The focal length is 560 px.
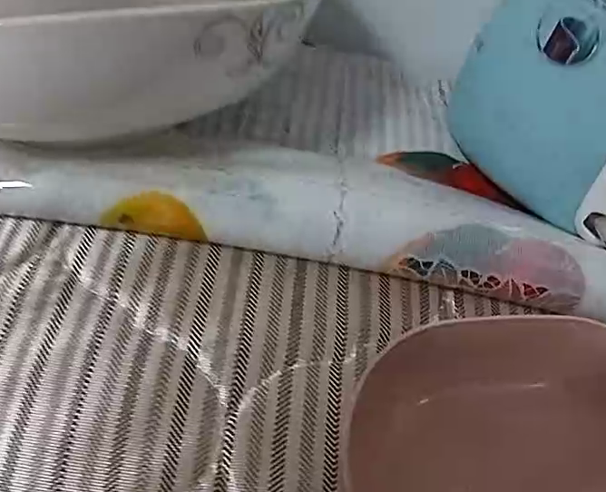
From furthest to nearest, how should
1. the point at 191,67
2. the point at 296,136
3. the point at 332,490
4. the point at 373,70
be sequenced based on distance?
the point at 373,70
the point at 296,136
the point at 191,67
the point at 332,490

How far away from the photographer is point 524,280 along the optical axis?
19.7cm

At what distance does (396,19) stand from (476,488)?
28.4 centimetres

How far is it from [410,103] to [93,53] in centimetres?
19.5

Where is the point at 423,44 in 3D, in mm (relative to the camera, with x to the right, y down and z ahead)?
(74, -135, 343)

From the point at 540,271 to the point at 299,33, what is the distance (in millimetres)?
130

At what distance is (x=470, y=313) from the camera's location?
207 mm

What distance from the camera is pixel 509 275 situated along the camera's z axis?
0.644 ft

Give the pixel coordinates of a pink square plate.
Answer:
[520, 477]

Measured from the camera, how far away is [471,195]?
232mm

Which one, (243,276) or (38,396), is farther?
(243,276)

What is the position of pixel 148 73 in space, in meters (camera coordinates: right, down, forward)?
(-0.048, -0.056, 0.167)

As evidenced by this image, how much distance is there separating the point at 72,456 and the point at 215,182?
10.0 cm

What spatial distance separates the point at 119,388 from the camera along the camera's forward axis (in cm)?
15.8

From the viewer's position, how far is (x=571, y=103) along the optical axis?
0.21 meters

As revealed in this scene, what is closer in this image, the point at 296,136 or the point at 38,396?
the point at 38,396

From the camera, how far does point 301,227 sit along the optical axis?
0.625ft

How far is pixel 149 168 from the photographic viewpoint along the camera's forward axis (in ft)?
0.63
